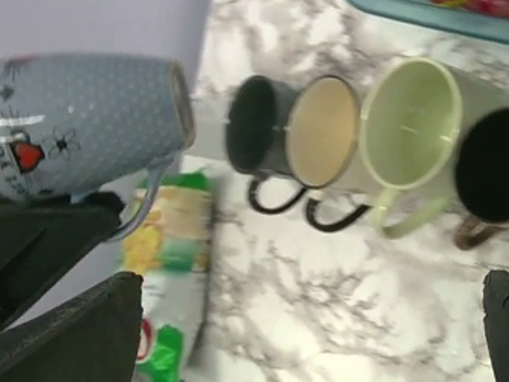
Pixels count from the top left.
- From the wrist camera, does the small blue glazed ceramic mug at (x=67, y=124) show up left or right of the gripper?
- Left for the small blue glazed ceramic mug at (x=67, y=124).
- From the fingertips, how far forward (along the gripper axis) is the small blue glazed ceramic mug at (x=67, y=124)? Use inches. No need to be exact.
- Estimated 5 inches.
